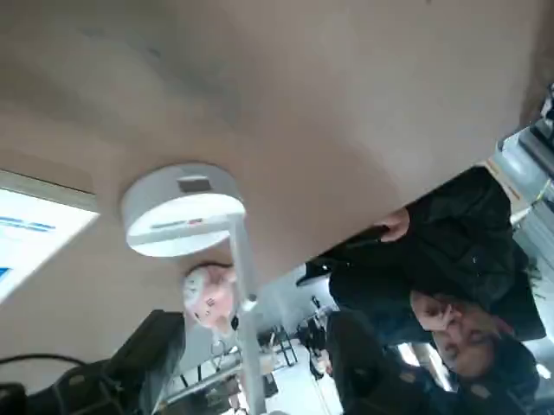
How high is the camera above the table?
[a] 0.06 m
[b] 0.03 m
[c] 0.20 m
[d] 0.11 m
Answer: [c]
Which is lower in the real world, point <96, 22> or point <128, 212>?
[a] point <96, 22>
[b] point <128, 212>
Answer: [a]
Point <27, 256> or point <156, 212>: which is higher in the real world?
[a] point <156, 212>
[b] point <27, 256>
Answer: [a]
